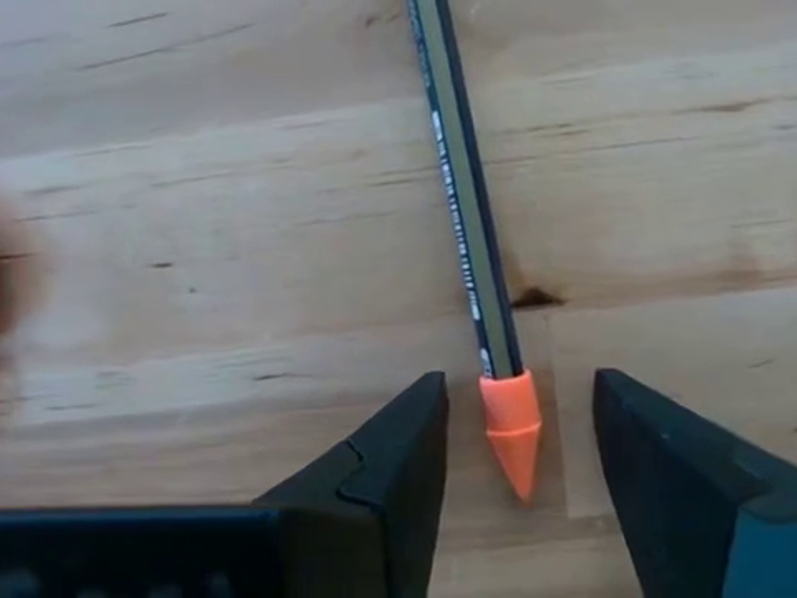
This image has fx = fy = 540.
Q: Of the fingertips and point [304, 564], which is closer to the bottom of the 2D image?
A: point [304, 564]
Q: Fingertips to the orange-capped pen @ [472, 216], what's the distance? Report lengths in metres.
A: 0.037
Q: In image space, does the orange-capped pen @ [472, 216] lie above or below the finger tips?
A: above
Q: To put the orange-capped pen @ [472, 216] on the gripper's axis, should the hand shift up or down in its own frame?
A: up
